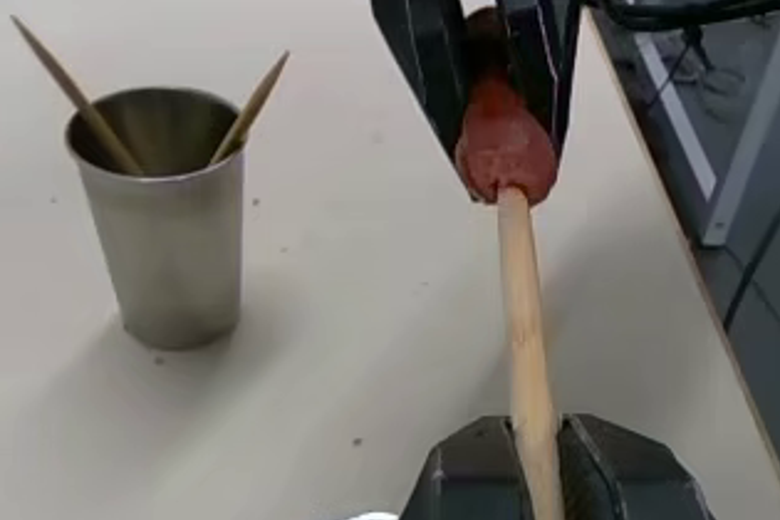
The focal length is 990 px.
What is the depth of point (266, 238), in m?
0.43
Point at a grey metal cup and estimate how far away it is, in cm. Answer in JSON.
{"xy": [167, 221], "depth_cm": 33.7}
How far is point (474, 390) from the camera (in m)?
0.37
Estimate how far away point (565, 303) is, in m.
0.41
